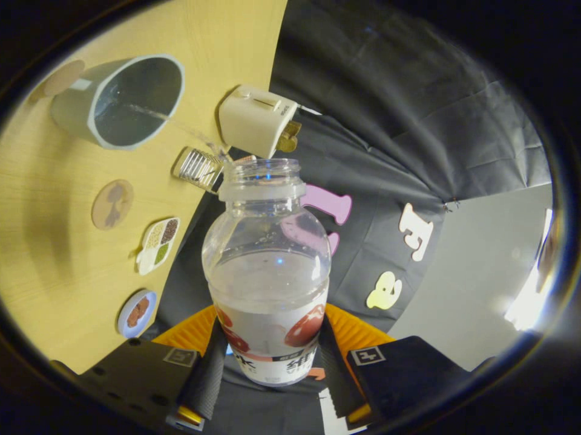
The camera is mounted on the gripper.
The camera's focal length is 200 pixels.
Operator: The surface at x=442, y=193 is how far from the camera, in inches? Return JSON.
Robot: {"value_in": 41}
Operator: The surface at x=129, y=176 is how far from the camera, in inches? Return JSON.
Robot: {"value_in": 9}
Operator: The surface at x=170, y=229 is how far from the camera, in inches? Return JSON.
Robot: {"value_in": 17}
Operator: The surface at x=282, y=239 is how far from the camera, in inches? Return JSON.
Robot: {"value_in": 3}
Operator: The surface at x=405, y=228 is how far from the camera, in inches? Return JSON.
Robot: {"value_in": 40}
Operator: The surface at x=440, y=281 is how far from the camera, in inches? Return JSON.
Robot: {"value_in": 44}
